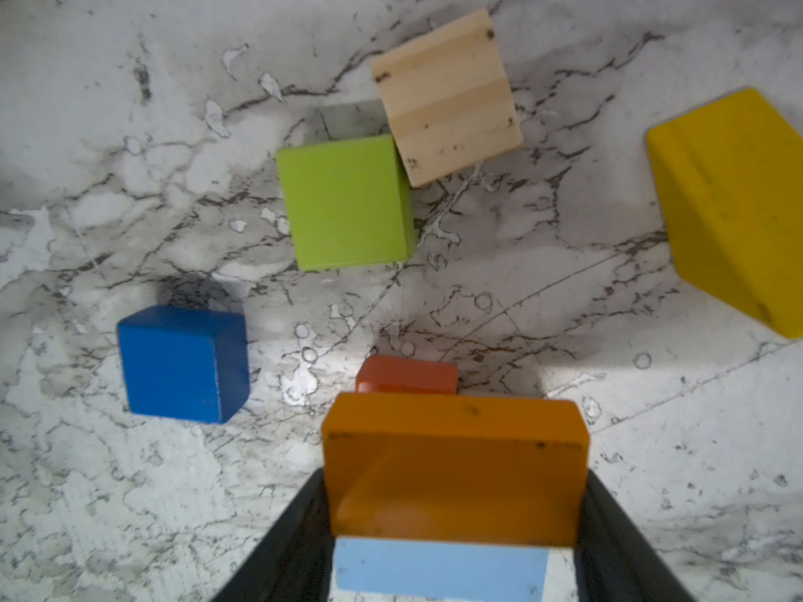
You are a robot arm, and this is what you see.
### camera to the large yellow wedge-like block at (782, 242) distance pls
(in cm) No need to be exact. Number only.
8

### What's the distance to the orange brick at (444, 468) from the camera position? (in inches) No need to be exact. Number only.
3

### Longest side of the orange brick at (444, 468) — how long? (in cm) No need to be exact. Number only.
6

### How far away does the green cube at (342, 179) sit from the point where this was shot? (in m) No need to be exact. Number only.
0.09

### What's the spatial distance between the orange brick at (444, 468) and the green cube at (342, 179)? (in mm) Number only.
68

